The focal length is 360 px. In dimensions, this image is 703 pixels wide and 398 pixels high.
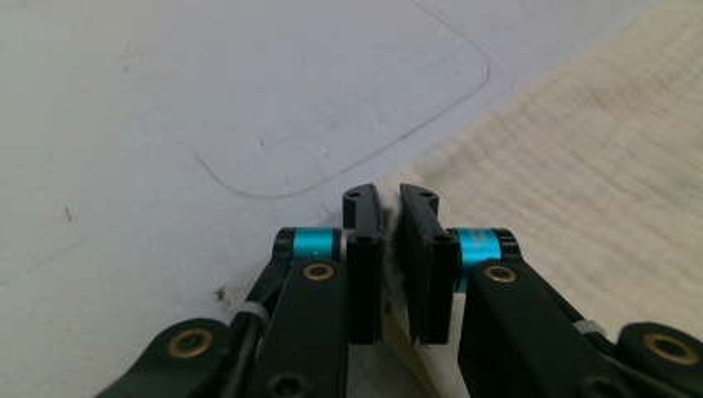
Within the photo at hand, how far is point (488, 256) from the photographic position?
78 millimetres

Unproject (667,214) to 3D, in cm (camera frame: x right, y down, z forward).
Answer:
(11.6, 0.6, 13.0)

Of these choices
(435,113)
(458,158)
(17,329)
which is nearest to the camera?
(17,329)

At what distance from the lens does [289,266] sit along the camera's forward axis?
0.080 meters

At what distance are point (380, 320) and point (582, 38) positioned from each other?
0.671 feet

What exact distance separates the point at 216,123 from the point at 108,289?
0.069 m

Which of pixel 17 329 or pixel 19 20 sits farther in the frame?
pixel 19 20

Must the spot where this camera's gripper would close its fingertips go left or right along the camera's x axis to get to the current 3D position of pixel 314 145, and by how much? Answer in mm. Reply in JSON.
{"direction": "left", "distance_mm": 25}

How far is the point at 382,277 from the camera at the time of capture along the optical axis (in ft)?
0.282

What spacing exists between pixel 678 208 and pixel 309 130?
0.466 ft

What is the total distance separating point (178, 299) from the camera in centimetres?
10.1

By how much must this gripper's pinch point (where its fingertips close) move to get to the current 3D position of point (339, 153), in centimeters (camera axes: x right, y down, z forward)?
(-1.5, -2.3, 2.4)

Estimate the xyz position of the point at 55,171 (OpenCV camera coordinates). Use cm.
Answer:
(-10.0, -0.9, 12.1)

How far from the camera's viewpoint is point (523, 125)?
15.0 centimetres

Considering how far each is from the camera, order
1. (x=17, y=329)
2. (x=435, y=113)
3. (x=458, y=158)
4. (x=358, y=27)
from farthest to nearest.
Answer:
1. (x=358, y=27)
2. (x=435, y=113)
3. (x=458, y=158)
4. (x=17, y=329)

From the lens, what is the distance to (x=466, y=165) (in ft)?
0.408

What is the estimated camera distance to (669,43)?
0.199 meters

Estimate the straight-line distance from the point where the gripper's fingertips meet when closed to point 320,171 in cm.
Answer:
3.2

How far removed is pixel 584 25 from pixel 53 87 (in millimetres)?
266

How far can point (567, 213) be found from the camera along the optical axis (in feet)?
0.417

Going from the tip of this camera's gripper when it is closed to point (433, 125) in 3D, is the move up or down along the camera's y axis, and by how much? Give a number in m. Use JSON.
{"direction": "up", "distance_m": 0.037}

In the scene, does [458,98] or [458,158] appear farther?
[458,98]

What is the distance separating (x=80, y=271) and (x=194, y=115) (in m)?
0.068

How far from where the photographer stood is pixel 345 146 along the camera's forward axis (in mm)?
139

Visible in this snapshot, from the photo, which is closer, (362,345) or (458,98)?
(362,345)

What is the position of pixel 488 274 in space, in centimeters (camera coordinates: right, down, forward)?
(2.7, 1.5, 7.0)

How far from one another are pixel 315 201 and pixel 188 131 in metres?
0.058
